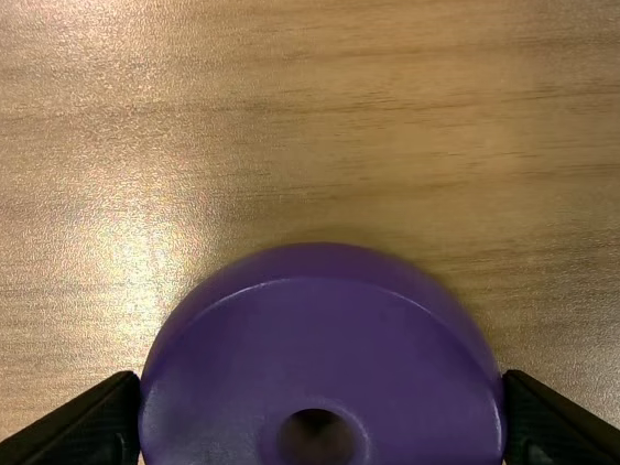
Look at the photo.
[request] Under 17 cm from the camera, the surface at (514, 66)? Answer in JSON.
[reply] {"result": true}
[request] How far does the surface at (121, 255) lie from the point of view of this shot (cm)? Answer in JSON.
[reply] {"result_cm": 10}
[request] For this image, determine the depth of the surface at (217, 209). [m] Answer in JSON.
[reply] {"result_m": 0.10}
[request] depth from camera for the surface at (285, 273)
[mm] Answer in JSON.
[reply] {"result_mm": 80}
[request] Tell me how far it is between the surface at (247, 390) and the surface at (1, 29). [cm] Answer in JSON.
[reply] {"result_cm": 9}
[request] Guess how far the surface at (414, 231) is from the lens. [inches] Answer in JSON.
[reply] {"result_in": 4}
